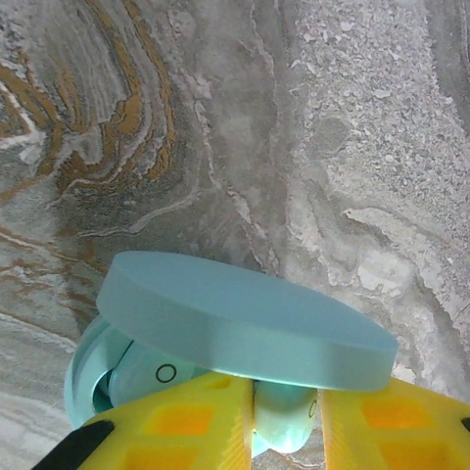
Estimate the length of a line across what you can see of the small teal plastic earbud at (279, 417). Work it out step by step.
Real size ~ 1.3 cm
Endpoints: (255, 414), (313, 422)
Size in the image = sqrt((313 - 255)**2 + (422 - 414)**2) = 59 px
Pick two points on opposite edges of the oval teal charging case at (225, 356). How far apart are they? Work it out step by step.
Real size ~ 6.4 cm
Endpoints: (84, 333), (386, 383)
Size in the image = sqrt((386 - 84)**2 + (383 - 333)**2) = 306 px
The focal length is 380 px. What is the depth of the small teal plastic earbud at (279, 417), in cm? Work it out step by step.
Distance from the camera = focal length * real size / size in the image = 380 * 1.3 / 59 = 8.4 cm
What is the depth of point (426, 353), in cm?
14.6
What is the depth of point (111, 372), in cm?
8.1
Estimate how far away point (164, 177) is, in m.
0.10
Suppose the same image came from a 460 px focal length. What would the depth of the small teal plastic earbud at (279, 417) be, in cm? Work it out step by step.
Distance from the camera = focal length * real size / size in the image = 460 * 1.3 / 59 = 10.1 cm
